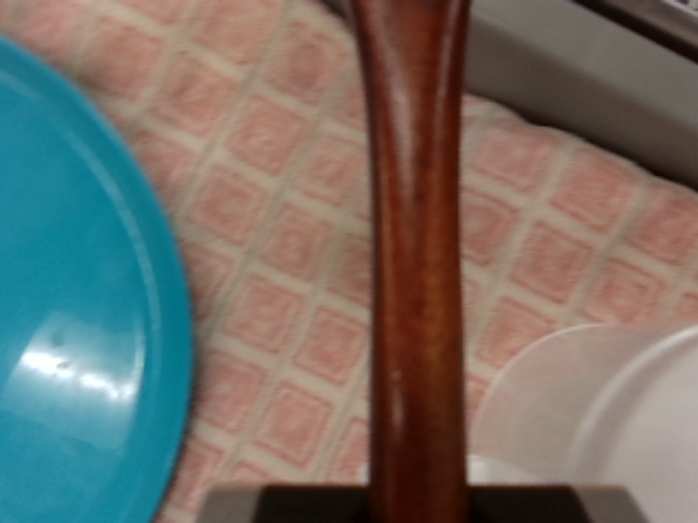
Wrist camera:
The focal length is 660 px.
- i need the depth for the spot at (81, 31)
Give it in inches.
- 6.9 inches.
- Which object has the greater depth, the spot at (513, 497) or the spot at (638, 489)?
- I'd go with the spot at (638, 489).
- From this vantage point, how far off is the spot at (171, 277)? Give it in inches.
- I'd estimate 6.7 inches.
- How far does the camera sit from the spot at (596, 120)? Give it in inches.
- It's roughly 6.9 inches from the lens.
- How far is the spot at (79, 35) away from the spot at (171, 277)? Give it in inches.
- About 2.7 inches.
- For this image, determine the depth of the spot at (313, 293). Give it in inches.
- Roughly 7.1 inches from the viewpoint.
